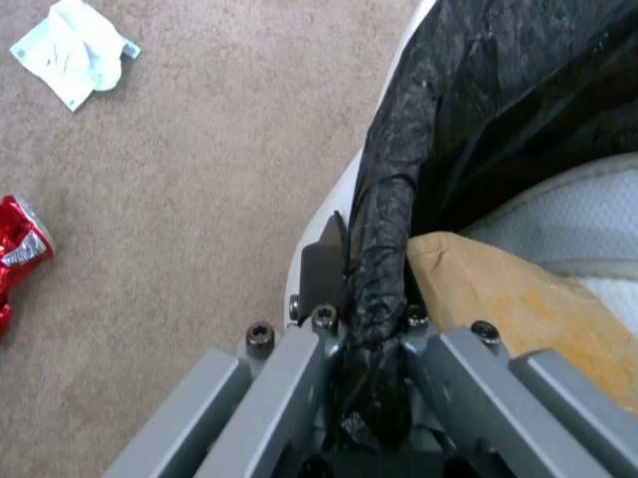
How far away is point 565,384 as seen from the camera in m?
0.07

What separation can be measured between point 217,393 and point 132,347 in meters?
0.31

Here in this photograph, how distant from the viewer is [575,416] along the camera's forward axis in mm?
67

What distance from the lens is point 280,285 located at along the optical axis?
37.9 centimetres

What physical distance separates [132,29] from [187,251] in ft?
0.82

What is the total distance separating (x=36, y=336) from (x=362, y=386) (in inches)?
14.42

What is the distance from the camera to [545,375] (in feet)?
0.24

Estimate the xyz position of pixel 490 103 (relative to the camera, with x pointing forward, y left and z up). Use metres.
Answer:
(0.131, -0.070, 0.041)

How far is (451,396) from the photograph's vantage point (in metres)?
0.08

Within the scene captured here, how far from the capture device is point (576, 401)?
0.222 feet

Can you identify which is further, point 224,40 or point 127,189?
point 224,40

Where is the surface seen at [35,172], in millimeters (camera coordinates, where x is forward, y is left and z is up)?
(356, 310, 55)

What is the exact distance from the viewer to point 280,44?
0.47 meters

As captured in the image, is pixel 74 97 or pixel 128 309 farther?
pixel 74 97

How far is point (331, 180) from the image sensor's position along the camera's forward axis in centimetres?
42.9

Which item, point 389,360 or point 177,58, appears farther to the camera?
point 177,58

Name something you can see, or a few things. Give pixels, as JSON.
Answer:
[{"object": "brown paper bag", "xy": [518, 305]}]

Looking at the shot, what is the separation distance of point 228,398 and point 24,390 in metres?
0.35
